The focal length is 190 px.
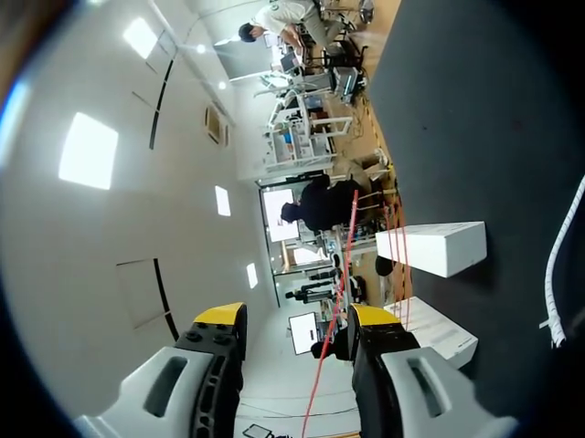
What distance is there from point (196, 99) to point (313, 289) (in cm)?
496.7

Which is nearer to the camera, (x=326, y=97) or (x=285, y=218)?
(x=285, y=218)

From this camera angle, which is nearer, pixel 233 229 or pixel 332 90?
pixel 332 90

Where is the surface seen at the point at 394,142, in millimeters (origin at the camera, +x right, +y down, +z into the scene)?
(274, -228, 461)

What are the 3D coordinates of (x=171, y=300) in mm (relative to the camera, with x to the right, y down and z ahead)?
(-1429, 879, 1715)

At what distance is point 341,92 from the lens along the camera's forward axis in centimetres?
211.6

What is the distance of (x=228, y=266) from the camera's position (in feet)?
11.748

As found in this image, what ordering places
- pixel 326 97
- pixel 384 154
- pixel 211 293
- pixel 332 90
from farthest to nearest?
pixel 326 97 > pixel 211 293 > pixel 332 90 > pixel 384 154

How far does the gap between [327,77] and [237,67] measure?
3.894 meters

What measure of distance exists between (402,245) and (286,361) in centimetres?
377.2

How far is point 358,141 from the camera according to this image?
2709mm

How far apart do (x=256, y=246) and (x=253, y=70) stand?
5.555m

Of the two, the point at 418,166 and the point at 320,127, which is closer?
the point at 418,166

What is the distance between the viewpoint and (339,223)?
1692 mm

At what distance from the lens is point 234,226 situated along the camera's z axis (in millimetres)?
4228

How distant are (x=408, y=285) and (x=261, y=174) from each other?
4168 millimetres

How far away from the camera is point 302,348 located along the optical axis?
227.1 centimetres

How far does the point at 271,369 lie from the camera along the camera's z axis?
2798 millimetres

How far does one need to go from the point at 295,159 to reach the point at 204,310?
3770mm

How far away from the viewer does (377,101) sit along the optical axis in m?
0.476

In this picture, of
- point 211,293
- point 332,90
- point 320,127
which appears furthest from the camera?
point 320,127

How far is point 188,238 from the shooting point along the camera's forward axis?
2372 millimetres

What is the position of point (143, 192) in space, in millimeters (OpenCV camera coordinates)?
(-1633, -323, 1553)
